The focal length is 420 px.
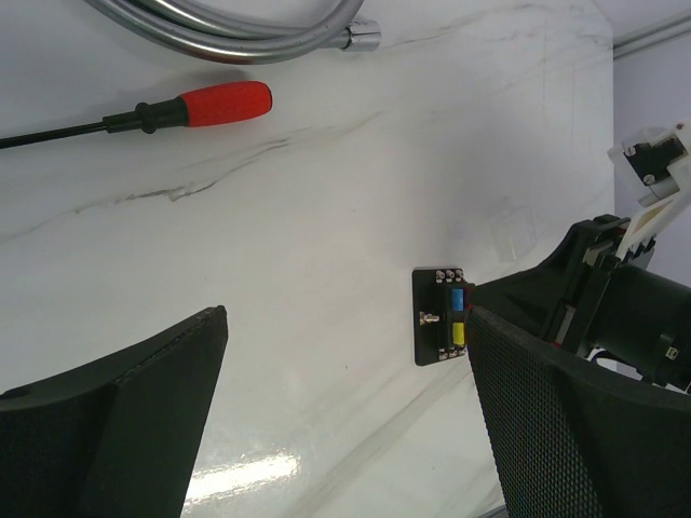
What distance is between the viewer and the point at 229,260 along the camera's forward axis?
10.48 inches

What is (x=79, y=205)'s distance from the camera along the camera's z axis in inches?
8.44

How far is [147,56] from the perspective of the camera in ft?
0.777

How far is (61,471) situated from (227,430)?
0.206 meters

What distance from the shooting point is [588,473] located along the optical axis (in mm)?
71

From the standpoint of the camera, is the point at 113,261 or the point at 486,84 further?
the point at 486,84

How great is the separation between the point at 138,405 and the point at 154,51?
22.1 cm

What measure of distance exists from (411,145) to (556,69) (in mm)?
353

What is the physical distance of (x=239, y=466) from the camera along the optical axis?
265 millimetres

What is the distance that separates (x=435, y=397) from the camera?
1.275 feet

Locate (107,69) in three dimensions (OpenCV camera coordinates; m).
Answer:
(-0.128, -0.103, 0.224)

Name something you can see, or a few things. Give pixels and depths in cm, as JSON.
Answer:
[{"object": "red-handled screwdriver", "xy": [221, 103], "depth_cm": 24.6}]

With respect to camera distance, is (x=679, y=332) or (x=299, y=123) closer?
(x=679, y=332)

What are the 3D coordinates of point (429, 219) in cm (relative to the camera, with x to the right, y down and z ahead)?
(7.8, -3.8, 39.2)

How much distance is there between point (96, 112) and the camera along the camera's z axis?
0.722 feet

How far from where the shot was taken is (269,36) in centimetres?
27.0

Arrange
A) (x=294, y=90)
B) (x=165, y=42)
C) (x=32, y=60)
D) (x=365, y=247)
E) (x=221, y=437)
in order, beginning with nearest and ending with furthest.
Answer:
(x=32, y=60), (x=165, y=42), (x=221, y=437), (x=294, y=90), (x=365, y=247)

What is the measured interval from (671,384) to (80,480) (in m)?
0.291
